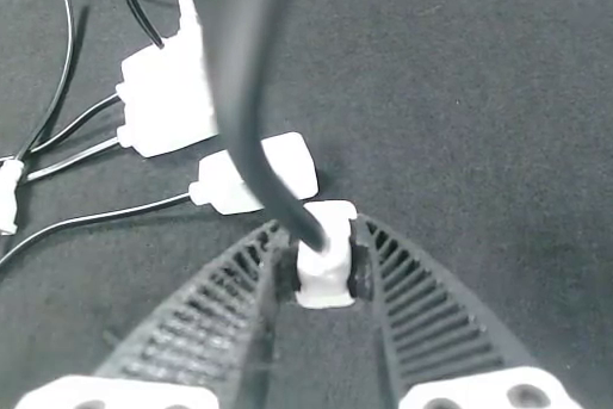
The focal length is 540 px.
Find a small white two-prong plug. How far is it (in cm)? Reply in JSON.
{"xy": [323, 268], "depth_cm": 11.7}
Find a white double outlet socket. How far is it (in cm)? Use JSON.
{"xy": [163, 93], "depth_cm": 27.0}
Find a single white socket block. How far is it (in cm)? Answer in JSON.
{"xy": [291, 162], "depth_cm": 23.8}
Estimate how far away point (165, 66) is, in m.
0.277
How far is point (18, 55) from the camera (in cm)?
30.5
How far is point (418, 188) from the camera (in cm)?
23.9
